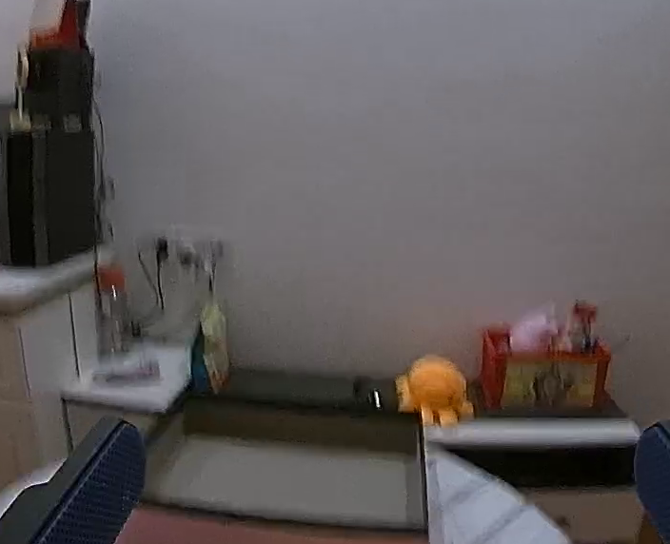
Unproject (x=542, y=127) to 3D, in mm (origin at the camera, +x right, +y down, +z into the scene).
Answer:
(570, -399, 1517)

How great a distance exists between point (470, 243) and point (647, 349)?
0.66 metres

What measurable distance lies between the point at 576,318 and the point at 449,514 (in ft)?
3.92

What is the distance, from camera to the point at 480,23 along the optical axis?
147.9 centimetres

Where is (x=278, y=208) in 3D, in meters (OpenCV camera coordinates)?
(-0.158, -0.174, 1.623)

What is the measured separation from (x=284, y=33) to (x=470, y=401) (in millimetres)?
1106

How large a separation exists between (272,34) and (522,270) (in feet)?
3.17

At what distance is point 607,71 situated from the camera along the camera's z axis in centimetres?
146.9

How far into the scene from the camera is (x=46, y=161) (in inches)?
52.39

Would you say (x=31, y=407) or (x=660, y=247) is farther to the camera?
(x=660, y=247)

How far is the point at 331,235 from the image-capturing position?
1.62 metres

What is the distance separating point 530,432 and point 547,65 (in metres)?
0.98

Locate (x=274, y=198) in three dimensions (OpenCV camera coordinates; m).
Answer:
(-0.169, -0.203, 1.618)

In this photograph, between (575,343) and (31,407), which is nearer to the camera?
(31,407)

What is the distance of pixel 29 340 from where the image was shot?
123.0 cm

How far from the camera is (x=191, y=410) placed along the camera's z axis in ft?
2.19

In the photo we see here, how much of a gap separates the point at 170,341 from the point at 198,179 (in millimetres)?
487

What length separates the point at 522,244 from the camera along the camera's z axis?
1.58 meters

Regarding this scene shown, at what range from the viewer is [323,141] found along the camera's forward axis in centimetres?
157.8

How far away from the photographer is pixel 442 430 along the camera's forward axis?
1340 millimetres

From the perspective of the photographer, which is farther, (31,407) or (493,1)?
(493,1)
